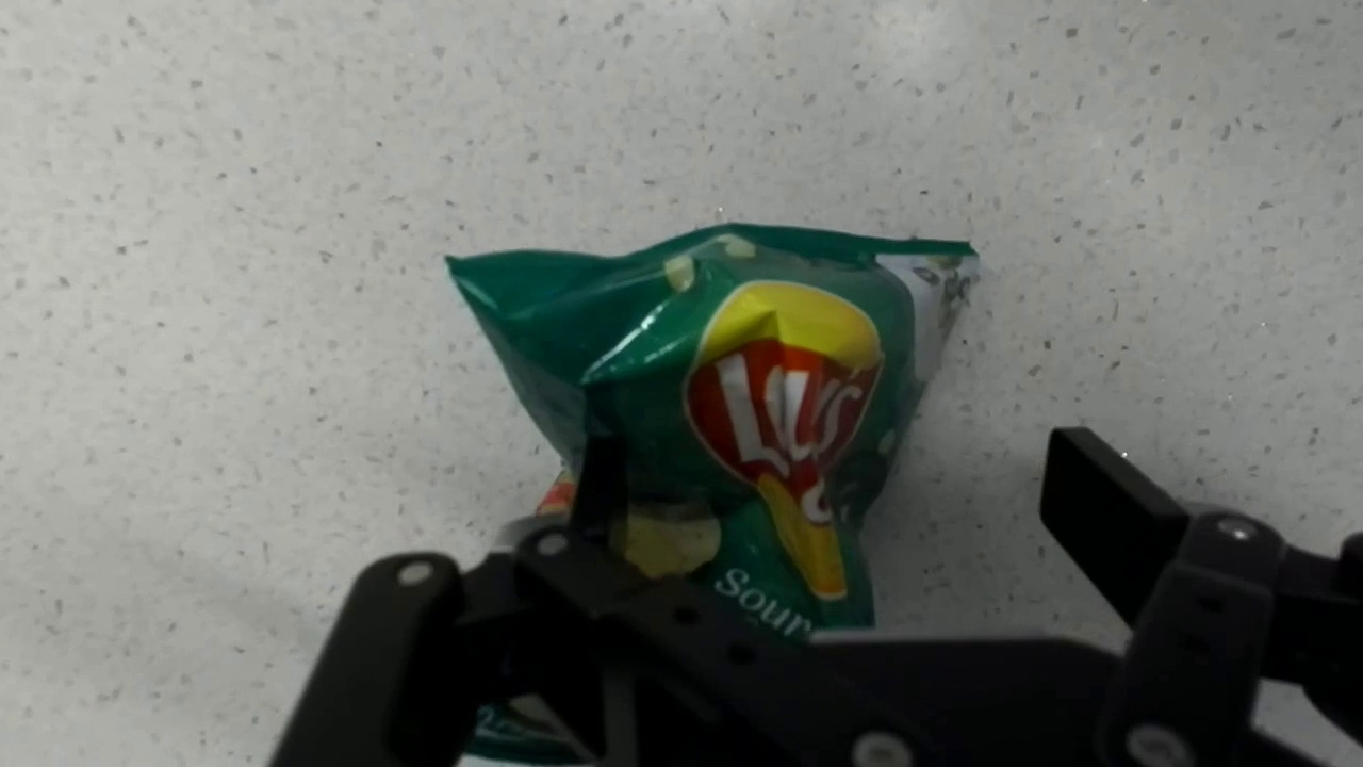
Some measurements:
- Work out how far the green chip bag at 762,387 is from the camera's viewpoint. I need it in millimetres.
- ~148 mm
